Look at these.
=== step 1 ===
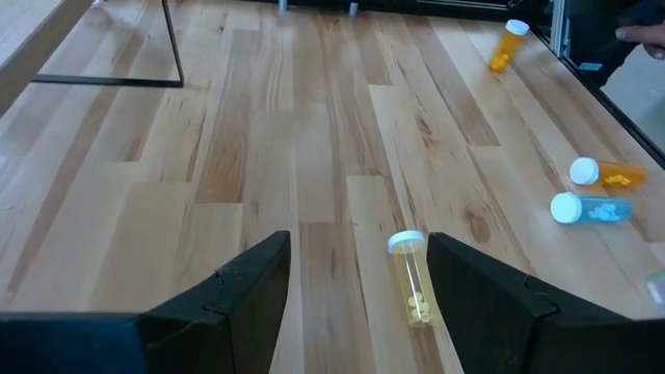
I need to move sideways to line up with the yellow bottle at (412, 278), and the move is 46 millimeters right.
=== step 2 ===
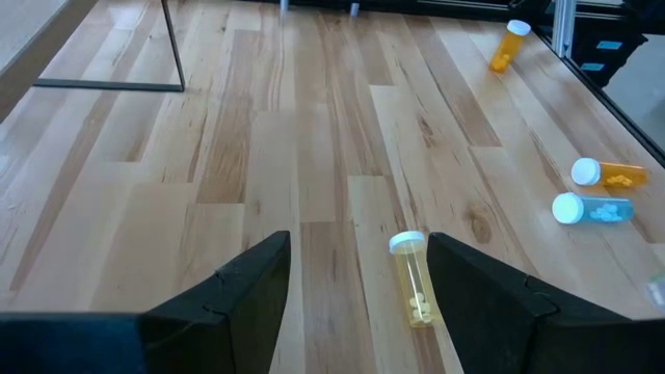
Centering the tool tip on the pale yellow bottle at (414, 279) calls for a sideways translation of 48 millimeters right.
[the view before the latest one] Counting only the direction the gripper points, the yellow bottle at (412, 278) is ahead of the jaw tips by 115 millimeters.
